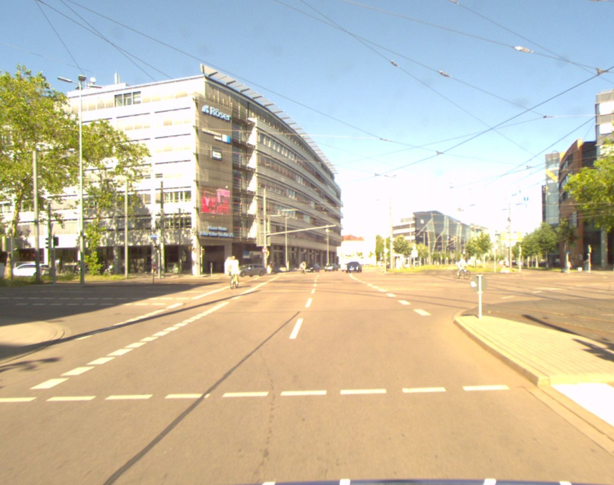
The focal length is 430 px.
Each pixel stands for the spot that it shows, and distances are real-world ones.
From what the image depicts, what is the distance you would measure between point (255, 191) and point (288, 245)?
11.8 metres

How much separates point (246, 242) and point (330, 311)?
50353 millimetres

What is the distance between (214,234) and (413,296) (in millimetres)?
39502

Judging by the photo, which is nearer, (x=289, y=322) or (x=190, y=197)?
(x=289, y=322)

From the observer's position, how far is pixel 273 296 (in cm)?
2015

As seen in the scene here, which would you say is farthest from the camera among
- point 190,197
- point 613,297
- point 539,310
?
point 190,197

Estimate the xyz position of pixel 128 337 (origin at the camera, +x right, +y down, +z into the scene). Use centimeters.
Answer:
(-418, 228, 1054)

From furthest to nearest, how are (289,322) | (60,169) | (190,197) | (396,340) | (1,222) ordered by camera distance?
(1,222) > (190,197) > (60,169) > (289,322) > (396,340)

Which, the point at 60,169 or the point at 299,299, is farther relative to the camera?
the point at 60,169

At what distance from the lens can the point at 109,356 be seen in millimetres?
8374

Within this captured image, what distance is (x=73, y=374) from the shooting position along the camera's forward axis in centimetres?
716

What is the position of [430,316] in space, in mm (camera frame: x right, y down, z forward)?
(3616, 2136, 12016)

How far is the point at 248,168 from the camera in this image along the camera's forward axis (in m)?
62.6

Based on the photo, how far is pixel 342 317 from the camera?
12373mm

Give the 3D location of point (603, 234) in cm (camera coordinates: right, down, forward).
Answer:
(4652, -116, 6330)

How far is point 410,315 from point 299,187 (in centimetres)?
6473

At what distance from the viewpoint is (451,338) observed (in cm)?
846

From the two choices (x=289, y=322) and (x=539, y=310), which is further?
(x=539, y=310)

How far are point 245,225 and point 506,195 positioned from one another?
39.0 meters

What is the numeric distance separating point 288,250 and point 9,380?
62.4 m

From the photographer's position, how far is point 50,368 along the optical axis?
772 centimetres

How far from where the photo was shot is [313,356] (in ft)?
24.6

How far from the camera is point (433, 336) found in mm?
8733
